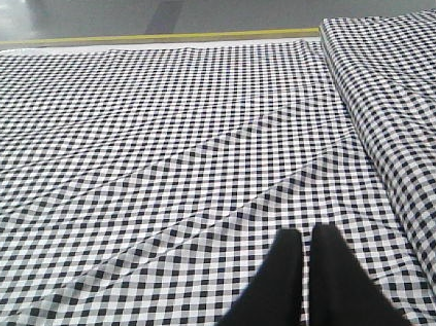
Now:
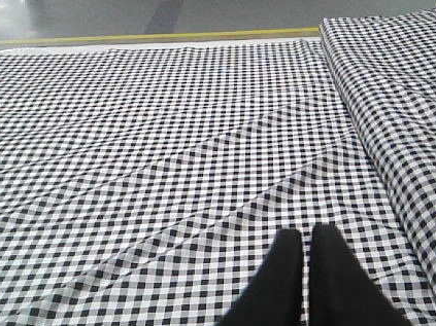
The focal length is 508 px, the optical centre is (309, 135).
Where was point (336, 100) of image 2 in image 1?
[336, 100]
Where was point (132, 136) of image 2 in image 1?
[132, 136]
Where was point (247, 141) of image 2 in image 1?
[248, 141]
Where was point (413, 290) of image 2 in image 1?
[413, 290]
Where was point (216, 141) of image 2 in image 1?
[217, 141]
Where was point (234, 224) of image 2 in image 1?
[234, 224]
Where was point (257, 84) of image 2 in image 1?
[257, 85]
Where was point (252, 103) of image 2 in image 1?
[252, 103]
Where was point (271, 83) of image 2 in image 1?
[271, 84]
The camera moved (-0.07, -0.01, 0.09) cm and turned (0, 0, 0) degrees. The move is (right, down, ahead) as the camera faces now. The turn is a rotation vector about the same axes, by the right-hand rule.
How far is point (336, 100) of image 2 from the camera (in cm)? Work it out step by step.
Same point in image 1: (336, 100)
Lens distortion: small
With the camera's turn undone = (336, 100) rotated by (0, 0, 0) degrees = (336, 100)
Disparity in x = 336 - 336 = 0 px, too small to triangulate
Estimated depth: about 116.1 cm
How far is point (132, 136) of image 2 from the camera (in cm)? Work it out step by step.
Same point in image 1: (132, 136)
Lens distortion: small
With the camera's turn undone = (132, 136) rotated by (0, 0, 0) degrees = (132, 136)
Disparity in x = 132 - 132 = 0 px, too small to triangulate
Estimated depth: about 104.8 cm
